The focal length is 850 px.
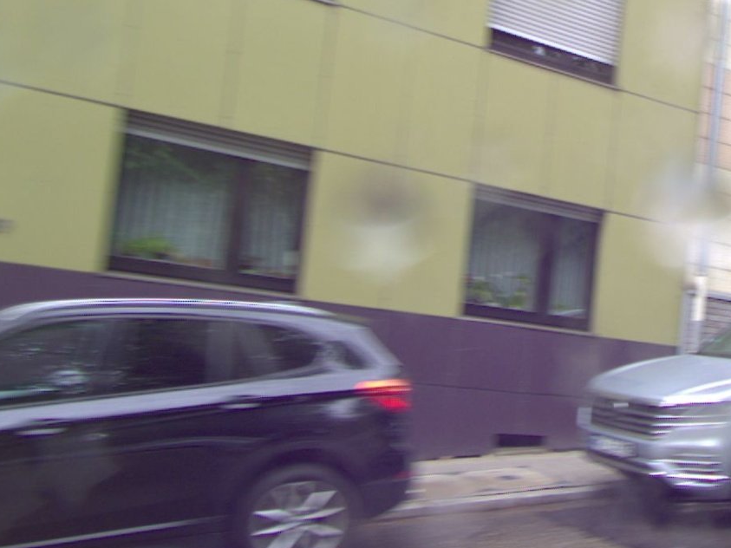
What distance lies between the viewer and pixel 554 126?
30.5 ft

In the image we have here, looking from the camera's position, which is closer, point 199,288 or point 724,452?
point 724,452

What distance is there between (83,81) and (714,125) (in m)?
6.92

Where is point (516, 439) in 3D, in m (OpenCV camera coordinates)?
(1.65, 1.75, 9.24)

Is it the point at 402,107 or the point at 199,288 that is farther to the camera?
the point at 402,107

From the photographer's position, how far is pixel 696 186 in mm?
9920

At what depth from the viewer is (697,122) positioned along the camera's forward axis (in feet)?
32.4

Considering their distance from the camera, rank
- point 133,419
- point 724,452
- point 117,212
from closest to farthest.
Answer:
point 133,419 < point 724,452 < point 117,212

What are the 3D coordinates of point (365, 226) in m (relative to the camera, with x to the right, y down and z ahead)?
(0.03, -0.45, 8.62)

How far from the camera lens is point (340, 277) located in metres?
8.55

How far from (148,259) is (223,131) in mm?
1307

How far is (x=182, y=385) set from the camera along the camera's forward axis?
5.21 meters

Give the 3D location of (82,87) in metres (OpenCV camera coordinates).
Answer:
(-2.29, -1.50, 7.90)

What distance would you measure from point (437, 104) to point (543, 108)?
1249 millimetres

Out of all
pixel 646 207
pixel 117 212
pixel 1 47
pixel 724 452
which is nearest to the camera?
pixel 724 452

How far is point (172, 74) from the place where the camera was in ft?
26.7

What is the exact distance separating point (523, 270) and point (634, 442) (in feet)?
11.9

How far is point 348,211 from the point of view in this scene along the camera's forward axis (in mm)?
8578

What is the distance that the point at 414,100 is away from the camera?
29.0 ft

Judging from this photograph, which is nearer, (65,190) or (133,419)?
(133,419)

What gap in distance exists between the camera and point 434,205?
886 centimetres

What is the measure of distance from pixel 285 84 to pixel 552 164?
115 inches

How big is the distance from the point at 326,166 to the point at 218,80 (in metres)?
1.19
